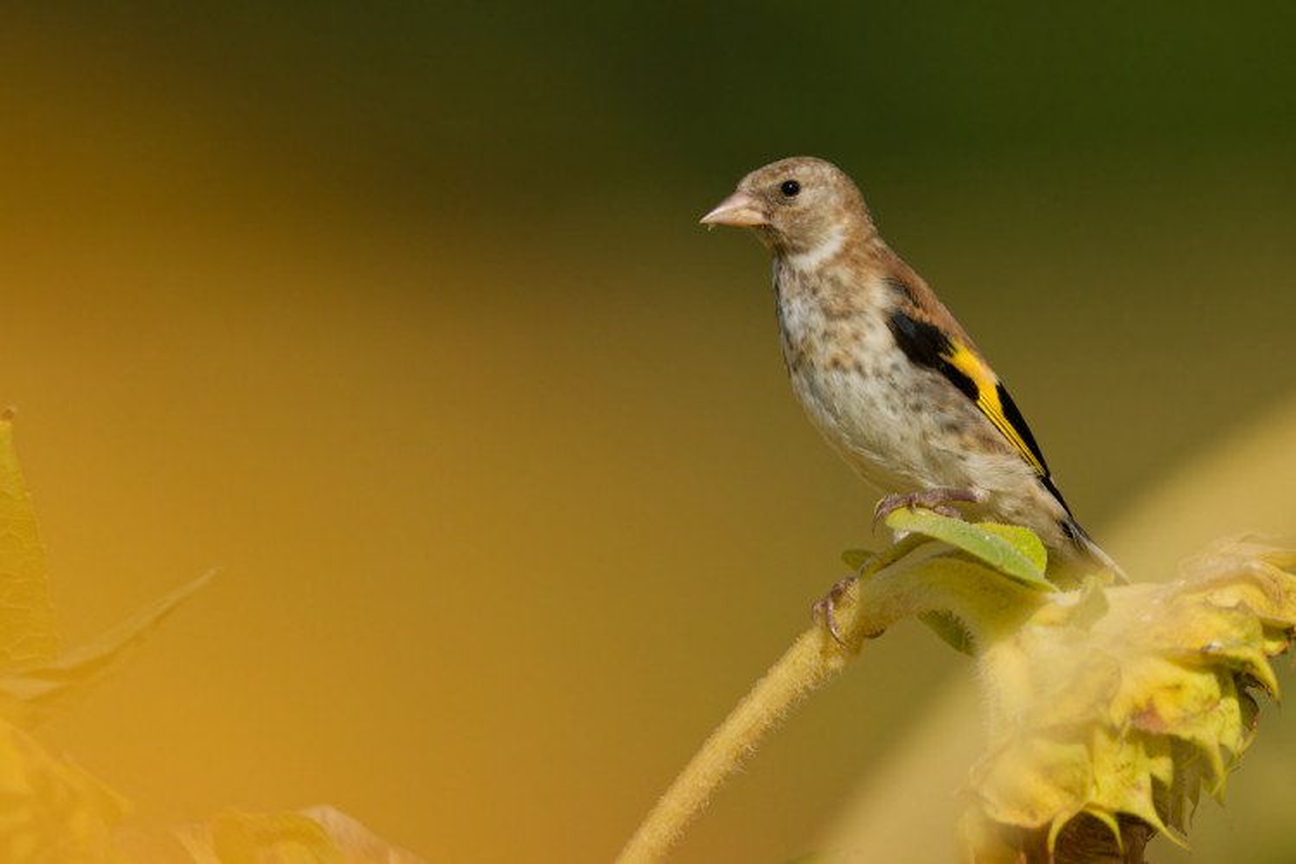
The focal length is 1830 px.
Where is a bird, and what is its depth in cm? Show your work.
Pixel: (895, 365)
Edge pixels: (747, 175), (1065, 579)
Apparent span = √((1065 − 747)² + (579 − 175)²) = 514 px
Physical span ≈ 11.3 cm
Depth = focal length × physical span / apparent span = 1830 × 11.3 / 514 = 40.2 cm
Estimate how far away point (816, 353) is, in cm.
40.0
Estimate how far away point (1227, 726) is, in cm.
20.6
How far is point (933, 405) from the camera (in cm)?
39.5
